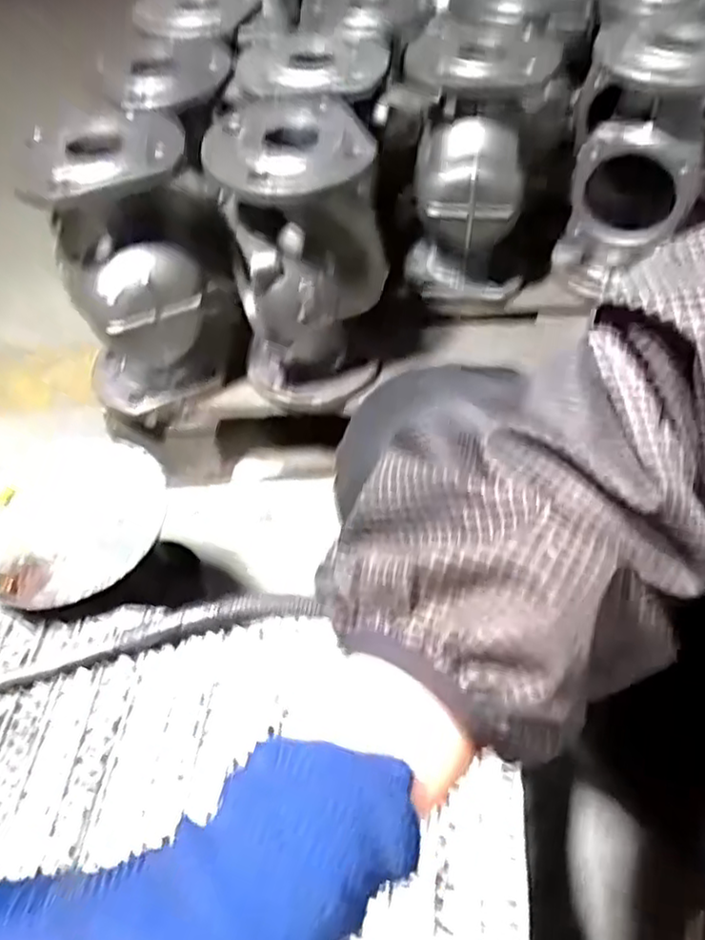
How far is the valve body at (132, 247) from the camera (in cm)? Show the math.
Edges: (78, 117), (193, 402)
Actual span: about 31.8 cm
Apparent span = sqrt((193 - 78)^2 + (402 - 117)^2) = 307 px
Focal length: about 700 px
Depth = focal length * actual span / apparent span = 700 * 31.8 / 307 = 72.5 cm
